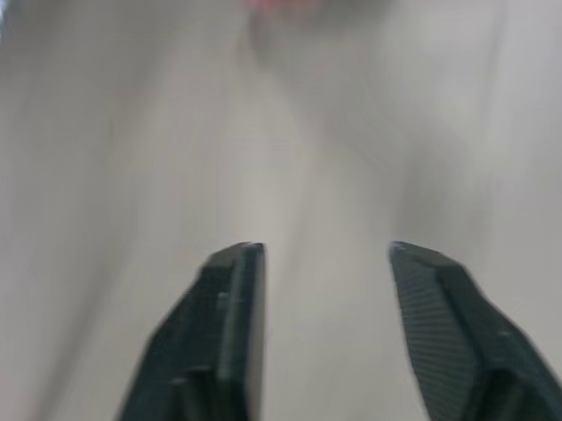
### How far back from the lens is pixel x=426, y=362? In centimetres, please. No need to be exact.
8 centimetres.

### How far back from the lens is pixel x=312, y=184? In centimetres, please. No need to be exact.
20 centimetres.

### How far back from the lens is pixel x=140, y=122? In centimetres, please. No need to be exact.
21 centimetres.

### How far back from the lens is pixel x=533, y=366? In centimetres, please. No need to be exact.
6 centimetres.

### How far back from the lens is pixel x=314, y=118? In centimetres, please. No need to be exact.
22 centimetres.

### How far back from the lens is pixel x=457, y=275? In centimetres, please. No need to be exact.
7 centimetres.

